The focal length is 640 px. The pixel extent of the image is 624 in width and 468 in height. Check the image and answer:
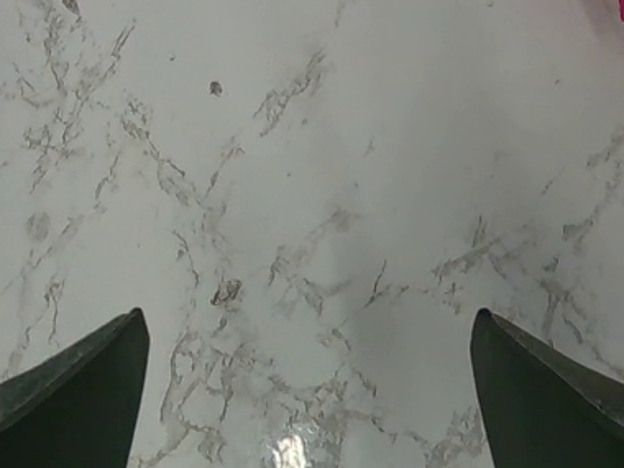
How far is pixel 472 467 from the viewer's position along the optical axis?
0.649 ft

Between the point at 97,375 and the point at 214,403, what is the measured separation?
11.9 cm

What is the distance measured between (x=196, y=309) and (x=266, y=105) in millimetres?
83

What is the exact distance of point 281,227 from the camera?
0.24 meters

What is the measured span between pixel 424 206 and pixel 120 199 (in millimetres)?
124

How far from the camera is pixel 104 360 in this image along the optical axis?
12.0cm

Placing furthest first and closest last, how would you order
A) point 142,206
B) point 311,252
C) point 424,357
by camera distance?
point 142,206, point 311,252, point 424,357

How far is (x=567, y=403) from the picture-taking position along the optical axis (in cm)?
9.4

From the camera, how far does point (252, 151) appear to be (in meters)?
0.25

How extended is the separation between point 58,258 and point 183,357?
0.241 ft

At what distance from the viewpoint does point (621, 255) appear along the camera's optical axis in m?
0.20

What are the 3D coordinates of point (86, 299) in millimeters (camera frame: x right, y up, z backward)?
(-91, -26, -258)

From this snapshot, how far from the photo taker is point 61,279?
0.26m

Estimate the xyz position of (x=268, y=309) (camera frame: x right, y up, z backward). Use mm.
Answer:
(-16, -27, -231)

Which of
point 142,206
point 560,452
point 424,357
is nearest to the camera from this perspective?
point 560,452

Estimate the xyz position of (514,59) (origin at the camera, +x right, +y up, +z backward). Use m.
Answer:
(0.070, 0.060, -0.222)

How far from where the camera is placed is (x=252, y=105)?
0.25m

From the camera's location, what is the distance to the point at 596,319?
0.20m

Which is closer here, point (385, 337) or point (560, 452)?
point (560, 452)

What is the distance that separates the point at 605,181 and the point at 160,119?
6.71 inches

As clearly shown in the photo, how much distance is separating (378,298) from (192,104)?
11.1 cm

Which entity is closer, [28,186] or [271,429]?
[271,429]

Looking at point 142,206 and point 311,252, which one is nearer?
point 311,252
